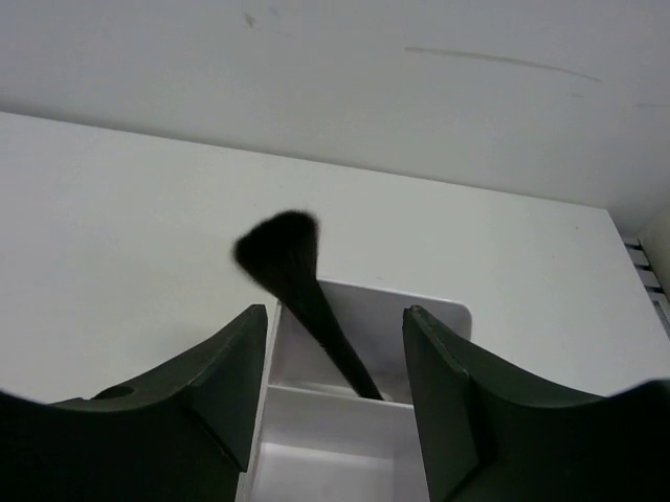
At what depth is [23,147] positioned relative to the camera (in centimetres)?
38.2

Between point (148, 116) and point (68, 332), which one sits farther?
point (148, 116)

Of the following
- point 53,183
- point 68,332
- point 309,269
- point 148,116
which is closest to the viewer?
point 309,269

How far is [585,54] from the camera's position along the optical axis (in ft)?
1.13

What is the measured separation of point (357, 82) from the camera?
37.3 cm

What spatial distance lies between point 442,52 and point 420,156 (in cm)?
11.0

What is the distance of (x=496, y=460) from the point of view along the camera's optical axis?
6.6 centimetres

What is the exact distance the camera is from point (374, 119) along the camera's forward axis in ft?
1.32

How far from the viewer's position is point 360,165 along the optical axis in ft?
1.47

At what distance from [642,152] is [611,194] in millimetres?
59

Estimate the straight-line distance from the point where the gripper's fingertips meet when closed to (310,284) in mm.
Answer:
38

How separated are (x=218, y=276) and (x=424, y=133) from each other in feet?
0.80

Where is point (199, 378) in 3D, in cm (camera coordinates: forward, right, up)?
(8.4, -2.9, -2.5)

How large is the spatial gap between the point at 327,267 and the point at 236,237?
0.09 meters

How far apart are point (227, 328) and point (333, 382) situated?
0.18 metres

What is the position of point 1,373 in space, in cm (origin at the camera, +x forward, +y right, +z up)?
(26.7, -22.4, -7.7)

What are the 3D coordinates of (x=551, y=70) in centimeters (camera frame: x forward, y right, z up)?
(35.7, 18.2, 16.3)

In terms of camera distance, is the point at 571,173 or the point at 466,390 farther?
the point at 571,173

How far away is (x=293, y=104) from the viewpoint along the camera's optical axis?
1.288 feet

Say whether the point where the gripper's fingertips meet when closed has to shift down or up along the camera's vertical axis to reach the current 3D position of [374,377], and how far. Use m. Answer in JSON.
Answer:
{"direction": "down", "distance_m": 0.058}

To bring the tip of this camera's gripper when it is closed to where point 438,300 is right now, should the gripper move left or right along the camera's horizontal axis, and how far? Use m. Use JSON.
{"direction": "right", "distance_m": 0.050}

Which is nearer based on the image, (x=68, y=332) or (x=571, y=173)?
(x=68, y=332)

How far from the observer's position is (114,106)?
403 millimetres

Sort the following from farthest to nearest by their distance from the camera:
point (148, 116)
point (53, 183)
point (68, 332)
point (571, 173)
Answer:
point (571, 173) → point (148, 116) → point (53, 183) → point (68, 332)

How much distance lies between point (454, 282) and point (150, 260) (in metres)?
0.27

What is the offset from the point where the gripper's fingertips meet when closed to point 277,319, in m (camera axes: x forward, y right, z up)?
(0.040, -0.027, -0.008)

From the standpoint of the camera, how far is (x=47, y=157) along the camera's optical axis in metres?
0.38
